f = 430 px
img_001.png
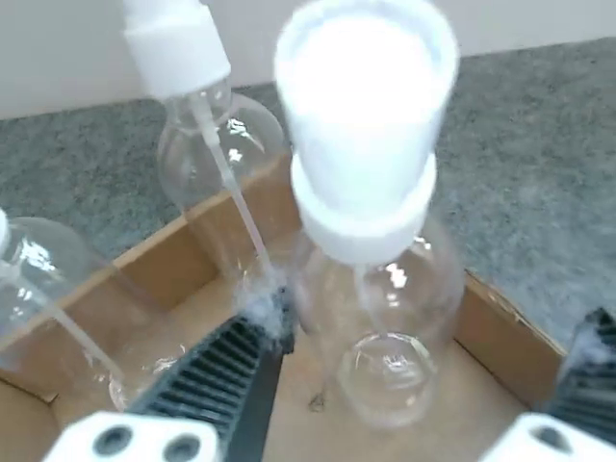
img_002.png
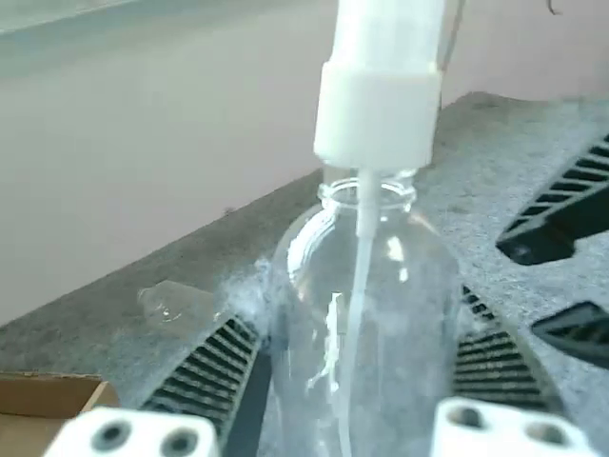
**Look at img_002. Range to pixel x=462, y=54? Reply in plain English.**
I'd estimate 68.0cm.

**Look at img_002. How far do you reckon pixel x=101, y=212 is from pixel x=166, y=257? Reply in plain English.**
About 7.9cm, straight-line.

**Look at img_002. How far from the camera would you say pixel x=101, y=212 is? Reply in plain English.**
44.1cm from the camera.

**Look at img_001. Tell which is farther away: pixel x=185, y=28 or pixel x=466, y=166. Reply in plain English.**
I'd go with pixel x=466, y=166.

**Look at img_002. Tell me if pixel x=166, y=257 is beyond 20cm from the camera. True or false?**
True.

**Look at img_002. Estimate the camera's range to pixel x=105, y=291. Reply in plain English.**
About 43.5cm.

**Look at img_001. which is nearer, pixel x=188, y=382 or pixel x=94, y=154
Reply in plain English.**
That would be pixel x=188, y=382.

